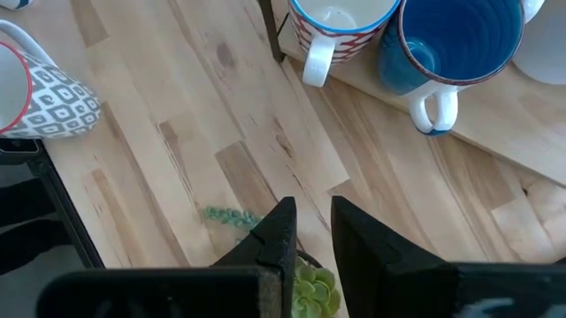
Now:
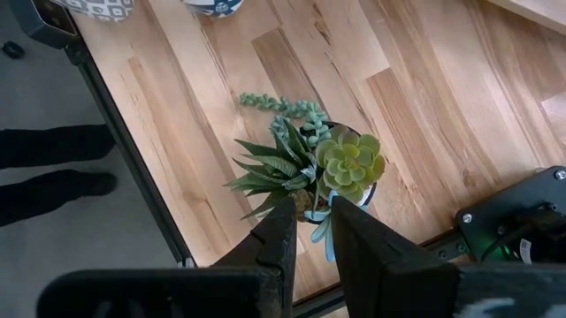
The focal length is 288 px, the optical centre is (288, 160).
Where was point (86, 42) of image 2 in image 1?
[49, 155]
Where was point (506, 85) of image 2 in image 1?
[458, 195]
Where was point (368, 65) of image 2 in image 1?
[328, 177]
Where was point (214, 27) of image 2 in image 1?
[178, 141]
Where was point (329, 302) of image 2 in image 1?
out of view
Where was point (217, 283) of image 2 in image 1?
on the gripper
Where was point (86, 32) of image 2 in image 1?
[50, 146]
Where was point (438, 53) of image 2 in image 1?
[395, 166]
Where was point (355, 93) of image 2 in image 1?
[316, 204]
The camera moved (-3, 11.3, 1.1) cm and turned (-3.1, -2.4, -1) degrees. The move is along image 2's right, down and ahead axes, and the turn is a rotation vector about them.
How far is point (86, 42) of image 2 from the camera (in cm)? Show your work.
Same point in image 1: (49, 155)
Lens distortion: small
With the camera's turn undone = (49, 155) rotated by (3.1, 2.4, 1) degrees = (68, 136)
Shift in y = 136 - 42 = 94 px
Pixels from centre = 136 - 160 = -24 px
Depth = (focal length × move down - pixels from centre × move ahead) / shift = (288 × 11.3 - (-24) × 1.1) / 94 = (3254.4 - (-26.4)) / 94 = 3280.8 / 94 = 34.9 cm
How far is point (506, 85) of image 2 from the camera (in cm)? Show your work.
Same point in image 1: (458, 195)
Lens distortion: small
With the camera's turn undone = (458, 195) rotated by (3.1, 2.4, 1) degrees = (473, 183)
Shift in y = 183 - 85 = 98 px
Pixels from centre = 183 - 160 = 23 px
Depth = (focal length × move down - pixels from centre × move ahead) / shift = (288 × 11.3 - 23 × 1.1) / 98 = (3254.4 - 25.3) / 98 = 3229.1 / 98 = 32.9 cm
